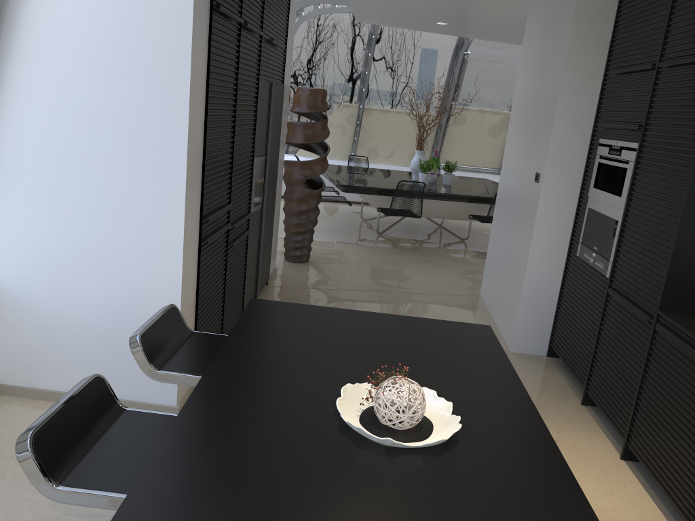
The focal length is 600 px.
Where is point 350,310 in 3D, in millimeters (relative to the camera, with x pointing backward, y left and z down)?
(-2511, -13, 208)

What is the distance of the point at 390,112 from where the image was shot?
10809 millimetres

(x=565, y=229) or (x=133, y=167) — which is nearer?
(x=133, y=167)

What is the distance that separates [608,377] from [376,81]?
26.4 feet

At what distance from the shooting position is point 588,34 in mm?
4046

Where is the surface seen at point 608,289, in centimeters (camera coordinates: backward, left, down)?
(-361, -157, 17)

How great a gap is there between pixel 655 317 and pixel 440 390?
5.70 ft

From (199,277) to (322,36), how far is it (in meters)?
7.74

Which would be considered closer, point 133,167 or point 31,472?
point 31,472

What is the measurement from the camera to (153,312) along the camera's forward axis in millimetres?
3051

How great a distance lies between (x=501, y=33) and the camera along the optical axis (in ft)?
27.5

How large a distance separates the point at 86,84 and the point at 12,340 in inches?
54.7

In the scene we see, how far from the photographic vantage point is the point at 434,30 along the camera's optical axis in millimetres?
8861

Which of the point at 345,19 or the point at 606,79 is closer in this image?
the point at 606,79

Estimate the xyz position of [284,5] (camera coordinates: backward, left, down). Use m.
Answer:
(-4.80, 0.51, -2.04)

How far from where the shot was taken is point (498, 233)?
5.55 metres

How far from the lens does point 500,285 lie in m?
5.21

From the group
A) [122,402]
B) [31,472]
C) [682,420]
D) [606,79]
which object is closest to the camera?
[31,472]

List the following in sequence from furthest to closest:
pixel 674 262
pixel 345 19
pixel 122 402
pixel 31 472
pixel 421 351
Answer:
pixel 345 19
pixel 122 402
pixel 674 262
pixel 421 351
pixel 31 472

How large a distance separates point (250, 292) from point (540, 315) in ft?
7.37

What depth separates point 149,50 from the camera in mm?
2744

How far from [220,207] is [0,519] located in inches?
75.6

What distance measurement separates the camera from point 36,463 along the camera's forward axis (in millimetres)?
1389
